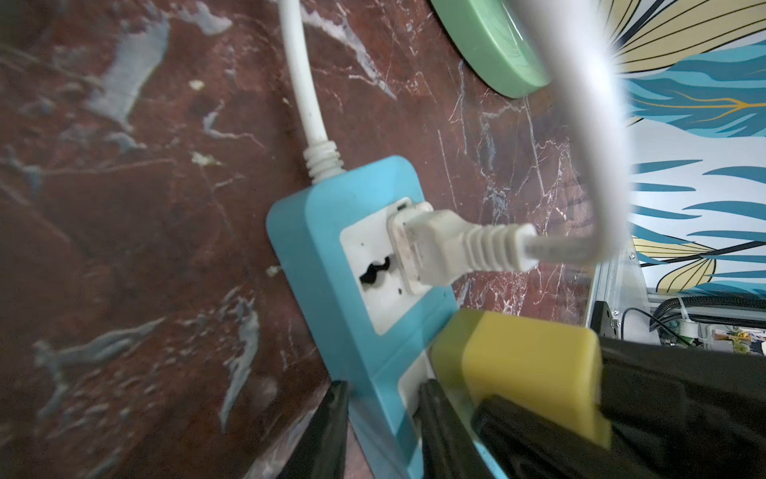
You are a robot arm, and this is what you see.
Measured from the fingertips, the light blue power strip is 0.02 metres away.
